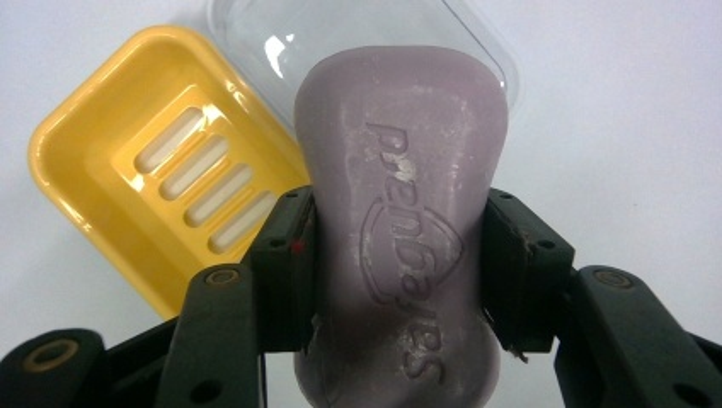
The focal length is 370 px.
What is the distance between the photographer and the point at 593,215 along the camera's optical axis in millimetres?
189

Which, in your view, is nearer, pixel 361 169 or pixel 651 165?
pixel 361 169

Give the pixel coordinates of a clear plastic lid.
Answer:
(375,41)

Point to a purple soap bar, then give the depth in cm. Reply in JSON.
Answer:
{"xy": [401, 211], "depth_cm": 7.0}

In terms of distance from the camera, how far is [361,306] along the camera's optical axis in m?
0.073

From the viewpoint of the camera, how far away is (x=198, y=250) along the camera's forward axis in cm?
18.1

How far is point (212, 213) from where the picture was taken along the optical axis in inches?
7.10

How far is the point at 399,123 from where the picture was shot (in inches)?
2.72

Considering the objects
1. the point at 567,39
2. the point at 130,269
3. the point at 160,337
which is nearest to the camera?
the point at 160,337

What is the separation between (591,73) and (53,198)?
24.9cm

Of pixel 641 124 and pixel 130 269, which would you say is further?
pixel 641 124

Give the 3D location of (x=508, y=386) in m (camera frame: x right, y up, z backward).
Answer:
(0.080, -0.100, -0.200)

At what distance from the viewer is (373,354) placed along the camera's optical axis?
0.238ft

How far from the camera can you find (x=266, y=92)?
0.181m

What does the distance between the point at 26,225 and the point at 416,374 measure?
8.64 inches

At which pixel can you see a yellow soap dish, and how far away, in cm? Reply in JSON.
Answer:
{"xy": [128, 162], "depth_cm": 17.5}

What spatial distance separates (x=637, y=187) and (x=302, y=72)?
179 mm

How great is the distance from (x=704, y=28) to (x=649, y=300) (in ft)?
0.639

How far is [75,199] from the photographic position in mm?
155

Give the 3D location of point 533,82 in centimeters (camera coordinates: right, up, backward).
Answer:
(8.5, 6.0, -18.1)
